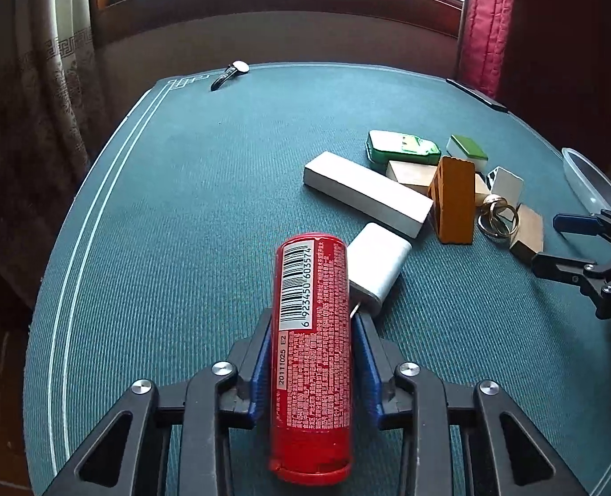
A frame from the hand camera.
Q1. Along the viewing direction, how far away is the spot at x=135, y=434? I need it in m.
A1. ~0.048 m

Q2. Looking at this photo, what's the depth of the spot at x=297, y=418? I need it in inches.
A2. ~3.0 in

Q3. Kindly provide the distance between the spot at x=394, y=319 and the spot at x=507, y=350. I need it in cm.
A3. ~7.6 cm

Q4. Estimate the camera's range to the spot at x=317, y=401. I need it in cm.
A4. ~7.9 cm

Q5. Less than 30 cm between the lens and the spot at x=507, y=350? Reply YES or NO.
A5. YES

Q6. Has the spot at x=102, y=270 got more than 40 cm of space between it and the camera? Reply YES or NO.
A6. NO

